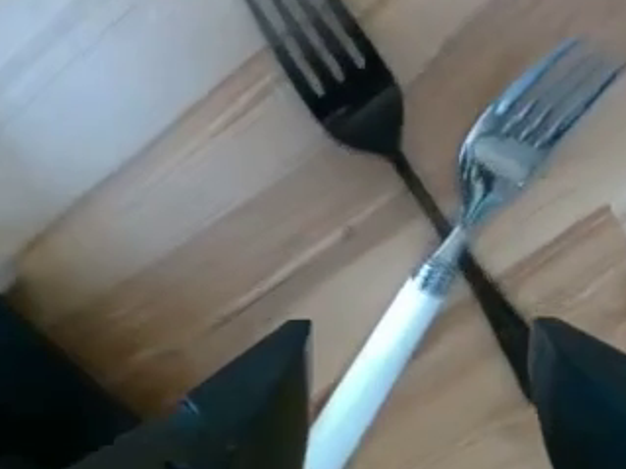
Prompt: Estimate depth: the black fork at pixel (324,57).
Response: 171 millimeters

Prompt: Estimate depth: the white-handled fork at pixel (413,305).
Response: 194 millimeters

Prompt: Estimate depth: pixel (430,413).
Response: 217 millimeters

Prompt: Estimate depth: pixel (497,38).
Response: 174 millimeters

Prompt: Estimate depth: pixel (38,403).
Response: 188 millimeters

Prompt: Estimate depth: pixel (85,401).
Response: 192 millimeters

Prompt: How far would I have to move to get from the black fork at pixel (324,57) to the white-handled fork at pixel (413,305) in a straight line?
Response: 78 millimeters

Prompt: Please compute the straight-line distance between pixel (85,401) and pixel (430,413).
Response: 111 millimeters

